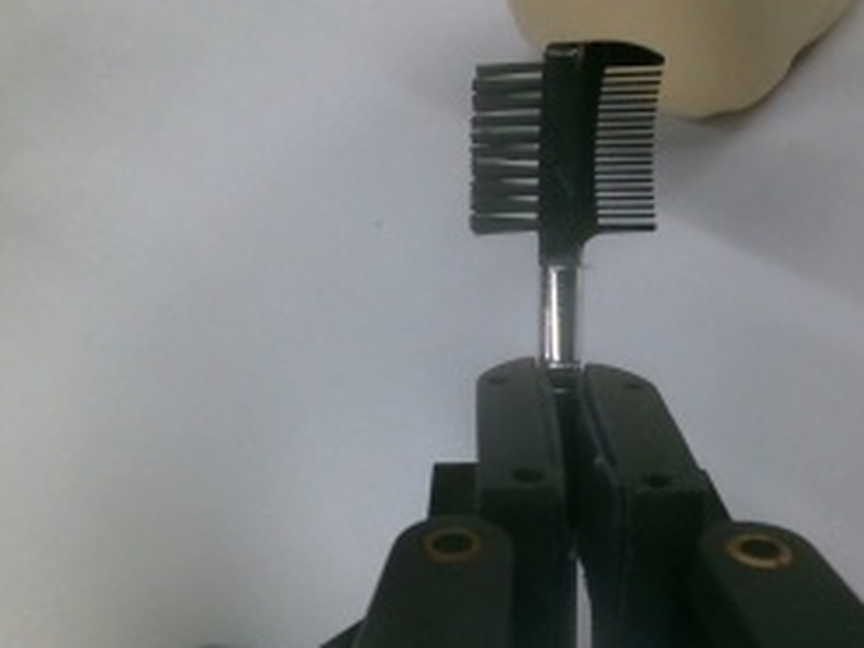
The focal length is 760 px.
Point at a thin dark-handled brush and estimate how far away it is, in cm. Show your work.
Location: (561, 110)
Opposite edges: (474, 202), (652, 206)
Span in pixels = sqrt((652 - 474)^2 + (206 - 202)^2) = 178 px
Actual span ≈ 2.1 cm
Depth = focal length * actual span / span in pixels = 760 * 2.1 / 178 = 9.0 cm
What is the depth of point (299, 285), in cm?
22.1
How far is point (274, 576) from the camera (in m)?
0.186
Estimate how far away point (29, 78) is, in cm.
30.6
